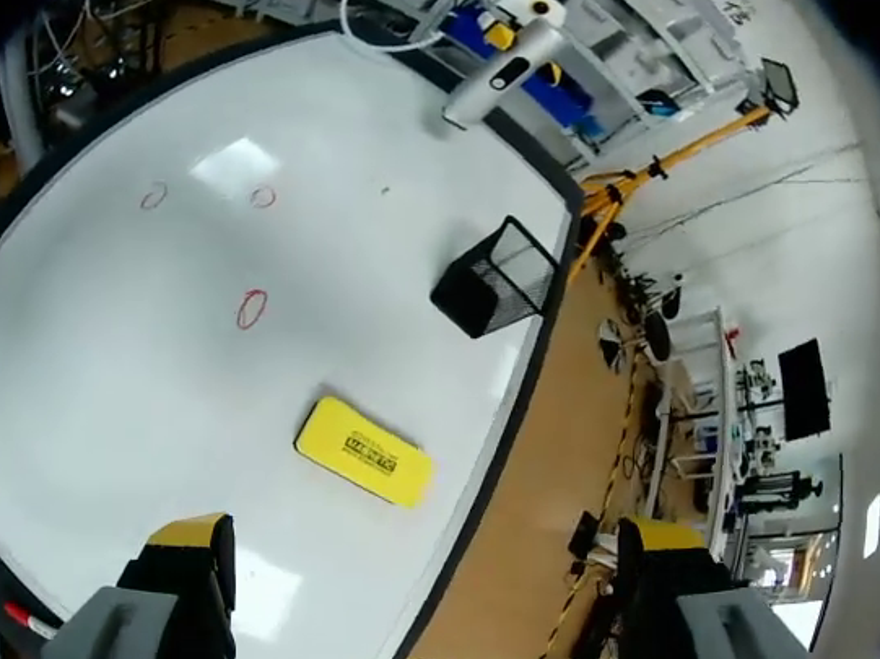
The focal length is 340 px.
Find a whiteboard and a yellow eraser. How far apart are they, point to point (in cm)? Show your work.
Whiteboard: pixel (228, 264), depth ≈ 25.0 cm
Yellow eraser: pixel (337, 438), depth ≈ 24.8 cm
Difference across the image ≈ 17.7 cm
Depth difference = 25.0 - 24.8 = 0.2 cm
Total distance = √(difference across the image² + depth difference²) = √(17.7² + 0.2²) = 17.7 cm
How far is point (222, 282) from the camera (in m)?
0.24
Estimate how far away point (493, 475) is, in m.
0.36
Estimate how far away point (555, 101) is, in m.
1.19
